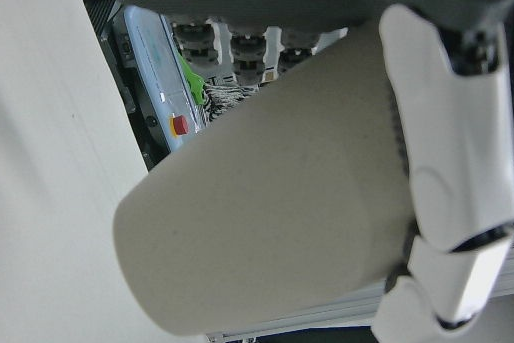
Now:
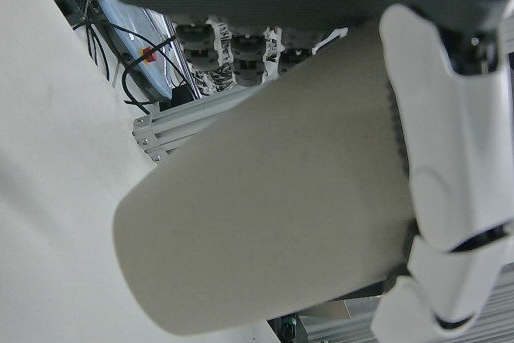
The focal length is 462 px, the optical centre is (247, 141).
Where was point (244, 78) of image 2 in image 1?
on the gripper
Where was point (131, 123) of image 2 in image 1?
hidden
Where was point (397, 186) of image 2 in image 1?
moved
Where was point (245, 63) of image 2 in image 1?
on the gripper
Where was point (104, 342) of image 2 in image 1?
out of view
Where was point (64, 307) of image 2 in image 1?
out of view
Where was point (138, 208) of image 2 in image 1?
moved
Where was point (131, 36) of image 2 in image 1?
hidden
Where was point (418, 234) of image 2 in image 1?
on the gripper
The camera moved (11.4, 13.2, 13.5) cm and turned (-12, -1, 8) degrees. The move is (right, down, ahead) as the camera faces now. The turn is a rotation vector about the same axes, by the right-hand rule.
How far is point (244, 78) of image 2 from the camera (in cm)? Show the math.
In image 1: it moves with the camera, so can't triangulate
Depth: about 18.2 cm
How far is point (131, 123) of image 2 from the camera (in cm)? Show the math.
In image 1: hidden, so can't triangulate
Depth: about 59.6 cm
